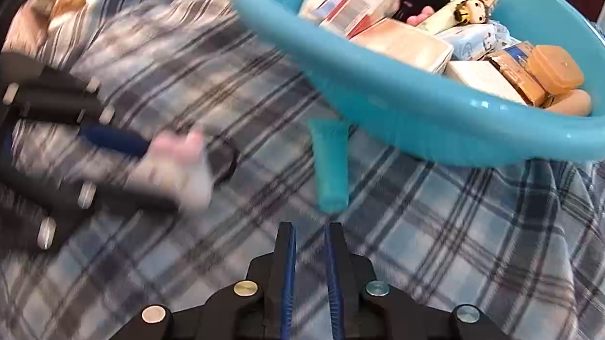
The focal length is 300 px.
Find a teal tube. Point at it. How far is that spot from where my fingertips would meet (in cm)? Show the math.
Where the fingertips would meet: pixel (307, 236), depth ≈ 12.9 cm
Teal tube: pixel (329, 133), depth ≈ 18.9 cm
Forward = object depth − fingertip depth = 18.9 − 12.9 = 6.0 cm
Right of the fingertips ≈ 1.5 cm
Down from the fingertips ≈ -5.0 cm
Distance = √(forward² + right² + down²) = √(6.0² + 1.5² + (-5.0)²) = 8.0 cm
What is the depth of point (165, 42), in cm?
27.8
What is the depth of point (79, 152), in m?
0.197
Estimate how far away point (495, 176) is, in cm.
18.4
